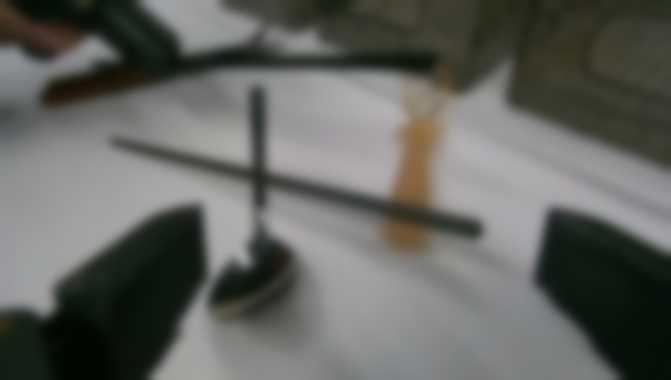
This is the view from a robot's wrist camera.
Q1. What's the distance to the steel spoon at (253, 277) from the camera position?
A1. 13.2 cm

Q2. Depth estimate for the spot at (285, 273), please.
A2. 13.2 cm

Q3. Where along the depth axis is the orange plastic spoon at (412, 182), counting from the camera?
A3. 15.5 cm

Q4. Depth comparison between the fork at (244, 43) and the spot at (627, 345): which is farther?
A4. the fork at (244, 43)

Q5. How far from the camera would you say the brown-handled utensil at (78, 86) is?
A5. 28.2 cm

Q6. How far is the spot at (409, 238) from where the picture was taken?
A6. 14.1 cm

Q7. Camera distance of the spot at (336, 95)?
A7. 23.6 cm

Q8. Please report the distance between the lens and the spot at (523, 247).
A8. 14.2 cm

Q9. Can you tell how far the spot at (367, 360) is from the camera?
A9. 12.2 cm

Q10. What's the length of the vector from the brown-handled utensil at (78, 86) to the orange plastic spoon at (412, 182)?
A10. 28.9 cm

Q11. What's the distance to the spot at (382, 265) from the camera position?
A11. 14.6 cm

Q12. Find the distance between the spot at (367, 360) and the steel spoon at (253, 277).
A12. 5.2 cm

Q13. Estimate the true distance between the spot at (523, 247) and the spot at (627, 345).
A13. 8.3 cm

